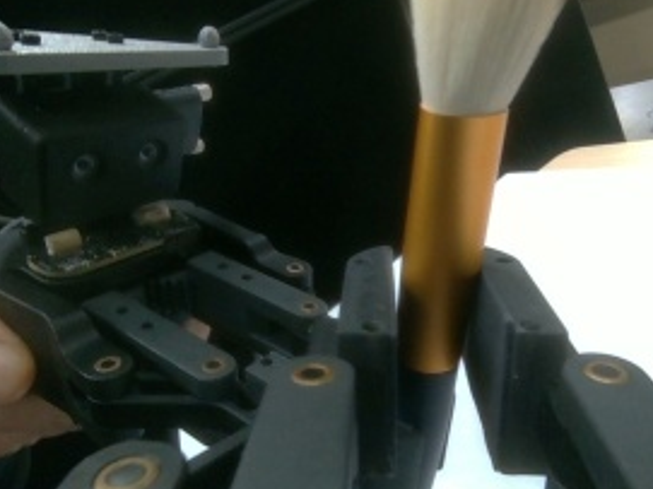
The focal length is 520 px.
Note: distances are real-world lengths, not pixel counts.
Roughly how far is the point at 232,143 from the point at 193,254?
40.83 inches

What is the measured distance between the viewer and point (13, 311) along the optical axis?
5.15 inches

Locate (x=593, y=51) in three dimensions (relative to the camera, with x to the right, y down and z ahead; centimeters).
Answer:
(67.6, -48.8, 126.6)

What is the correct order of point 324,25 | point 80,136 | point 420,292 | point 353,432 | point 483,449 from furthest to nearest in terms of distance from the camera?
point 324,25 → point 483,449 → point 80,136 → point 420,292 → point 353,432

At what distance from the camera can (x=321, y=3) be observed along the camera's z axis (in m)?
1.25

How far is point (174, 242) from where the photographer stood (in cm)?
16.3

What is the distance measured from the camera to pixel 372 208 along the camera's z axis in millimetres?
1263

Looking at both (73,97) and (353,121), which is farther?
(353,121)

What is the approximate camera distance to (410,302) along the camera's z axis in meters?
0.09

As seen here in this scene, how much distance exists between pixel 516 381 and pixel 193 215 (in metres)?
0.13

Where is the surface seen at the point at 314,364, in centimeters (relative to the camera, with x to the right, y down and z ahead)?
(-0.2, 1.7, 7.2)

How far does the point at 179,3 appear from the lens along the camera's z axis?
1198 mm

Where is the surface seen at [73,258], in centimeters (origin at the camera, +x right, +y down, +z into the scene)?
(-6.7, 0.4, 14.7)

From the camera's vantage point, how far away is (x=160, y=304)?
0.16 metres

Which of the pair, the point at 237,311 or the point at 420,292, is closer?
the point at 420,292

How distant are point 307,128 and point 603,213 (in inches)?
34.75

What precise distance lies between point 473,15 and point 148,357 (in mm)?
92

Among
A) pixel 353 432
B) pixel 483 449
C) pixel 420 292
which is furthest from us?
pixel 483 449

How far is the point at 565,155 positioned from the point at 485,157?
0.61 metres

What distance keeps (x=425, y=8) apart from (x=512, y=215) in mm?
454

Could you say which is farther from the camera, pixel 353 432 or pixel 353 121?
pixel 353 121

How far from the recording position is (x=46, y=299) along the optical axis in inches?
5.17

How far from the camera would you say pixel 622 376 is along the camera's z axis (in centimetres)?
6.7
